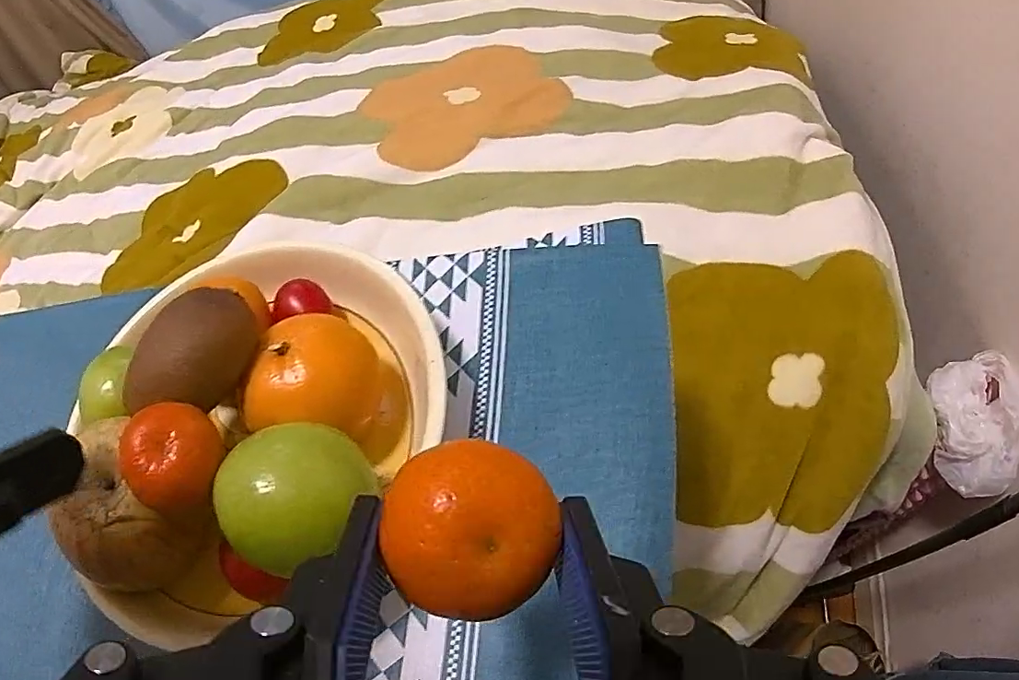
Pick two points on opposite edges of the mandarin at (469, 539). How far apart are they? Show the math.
Real span ≈ 3.7 cm
Edge pixels: (457, 619), (484, 441)
Apparent span = √((484 - 457)² + (619 - 441)²) = 180 px
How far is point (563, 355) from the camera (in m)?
0.24
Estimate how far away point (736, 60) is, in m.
0.61
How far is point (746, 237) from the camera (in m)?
0.47
